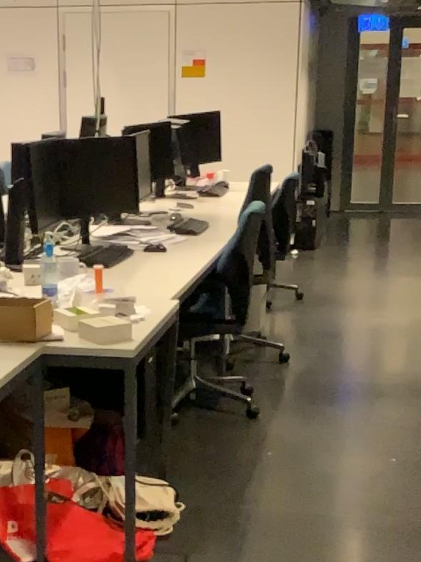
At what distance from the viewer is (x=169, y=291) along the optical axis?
4.35 metres

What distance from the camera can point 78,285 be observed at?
4.14 meters

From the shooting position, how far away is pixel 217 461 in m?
4.59

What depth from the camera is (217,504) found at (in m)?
4.13

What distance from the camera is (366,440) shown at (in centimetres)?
489
